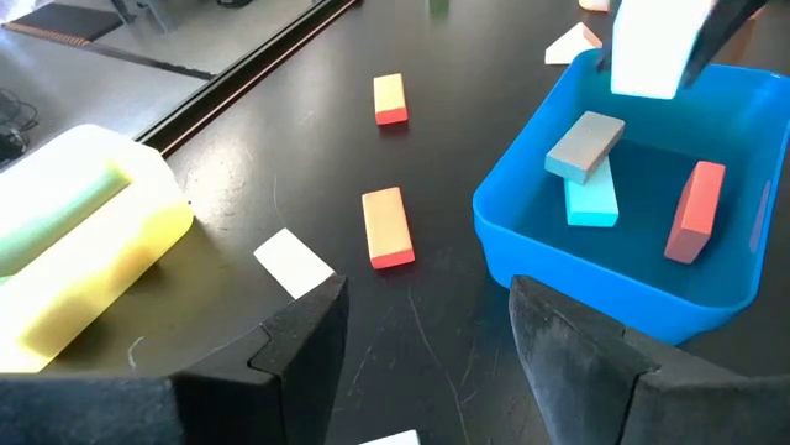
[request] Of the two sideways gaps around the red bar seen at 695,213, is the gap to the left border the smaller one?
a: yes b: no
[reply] b
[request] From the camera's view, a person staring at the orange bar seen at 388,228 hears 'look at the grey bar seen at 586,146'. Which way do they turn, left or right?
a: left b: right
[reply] b
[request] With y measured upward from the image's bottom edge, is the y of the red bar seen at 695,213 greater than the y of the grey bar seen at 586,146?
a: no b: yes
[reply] a
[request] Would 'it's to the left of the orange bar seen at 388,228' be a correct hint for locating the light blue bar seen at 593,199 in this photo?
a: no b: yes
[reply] a
